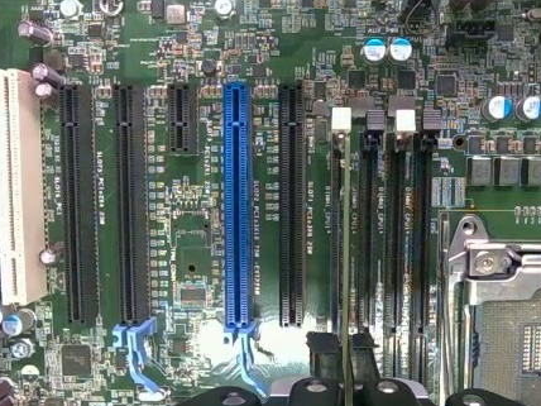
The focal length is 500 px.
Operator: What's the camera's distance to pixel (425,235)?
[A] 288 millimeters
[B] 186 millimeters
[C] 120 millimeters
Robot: B
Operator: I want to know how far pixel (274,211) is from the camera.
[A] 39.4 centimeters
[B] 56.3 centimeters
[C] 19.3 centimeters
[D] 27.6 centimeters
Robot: C
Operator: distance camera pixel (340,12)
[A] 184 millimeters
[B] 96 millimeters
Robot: A
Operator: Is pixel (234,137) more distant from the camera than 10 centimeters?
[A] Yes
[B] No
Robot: A
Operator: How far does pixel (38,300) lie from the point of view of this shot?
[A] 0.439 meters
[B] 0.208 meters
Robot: B
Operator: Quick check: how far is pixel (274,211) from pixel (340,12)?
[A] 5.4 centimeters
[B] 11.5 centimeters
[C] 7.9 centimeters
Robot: C
